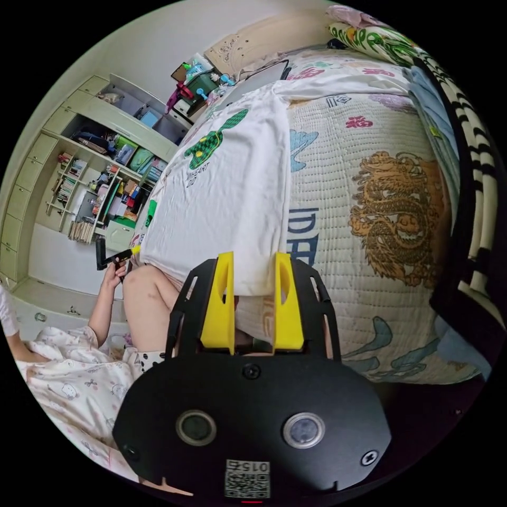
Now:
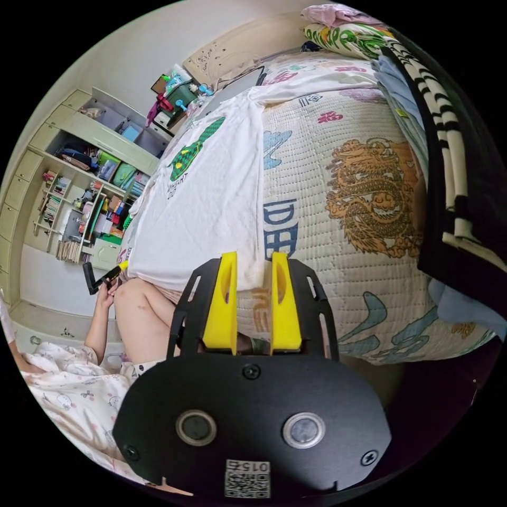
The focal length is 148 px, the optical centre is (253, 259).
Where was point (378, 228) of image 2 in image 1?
[399, 253]
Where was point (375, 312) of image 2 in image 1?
[381, 336]
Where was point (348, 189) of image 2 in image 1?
[374, 206]
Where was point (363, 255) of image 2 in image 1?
[380, 279]
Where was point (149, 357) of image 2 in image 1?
[154, 347]
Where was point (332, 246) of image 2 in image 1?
[352, 265]
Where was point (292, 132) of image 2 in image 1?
[318, 134]
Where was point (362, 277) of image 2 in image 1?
[375, 300]
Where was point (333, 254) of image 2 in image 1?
[352, 274]
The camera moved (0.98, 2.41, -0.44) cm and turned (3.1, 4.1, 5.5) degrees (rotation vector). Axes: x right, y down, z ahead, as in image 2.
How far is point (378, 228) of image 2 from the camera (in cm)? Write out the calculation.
In image 1: (399, 253)
Lens distortion: too large to triangulate
Depth: about 15.7 cm
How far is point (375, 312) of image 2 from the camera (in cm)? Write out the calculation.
In image 1: (381, 336)
Lens distortion: too large to triangulate
Depth: about 14.7 cm
